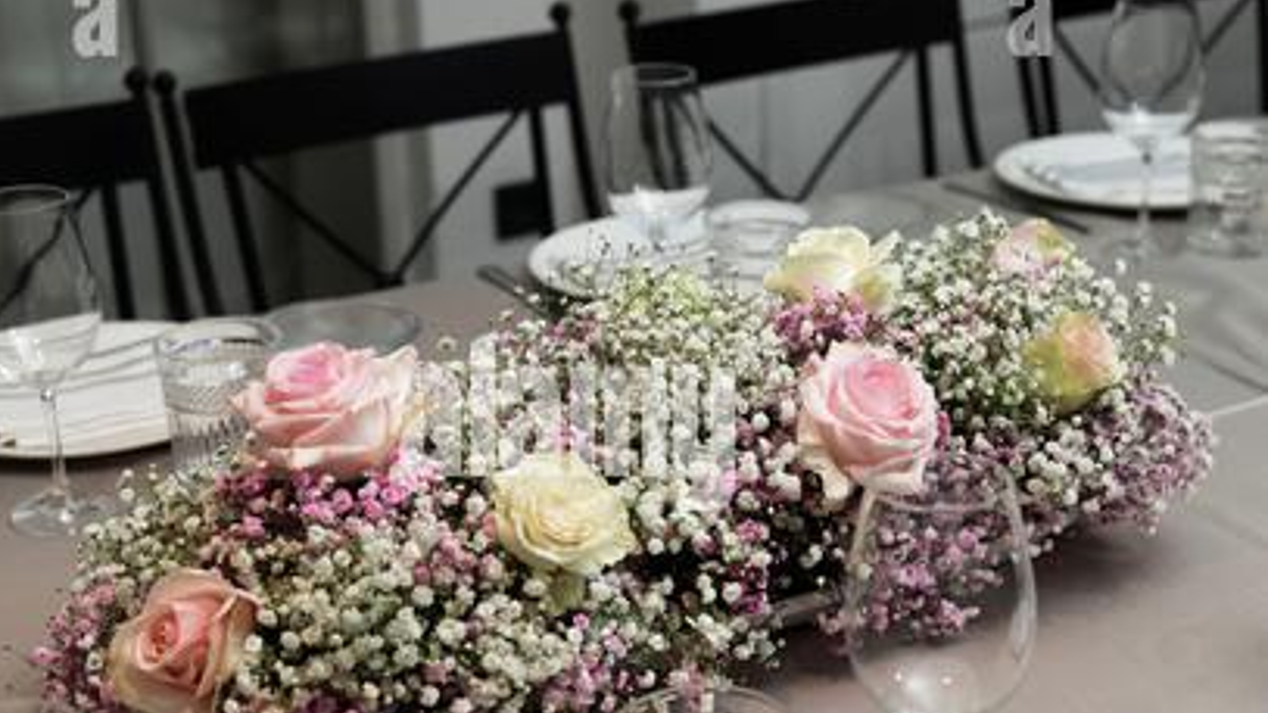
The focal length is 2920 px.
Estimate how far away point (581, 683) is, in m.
1.82
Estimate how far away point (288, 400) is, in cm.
185.3
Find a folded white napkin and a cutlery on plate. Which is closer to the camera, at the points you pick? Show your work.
Folded white napkin: pixel (79, 400), depth ≈ 245.4 cm
Cutlery on plate: pixel (1014, 207), depth ≈ 292.2 cm
Compare the depths: 245.4 < 292.2
Answer: folded white napkin
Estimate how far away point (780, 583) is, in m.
1.98
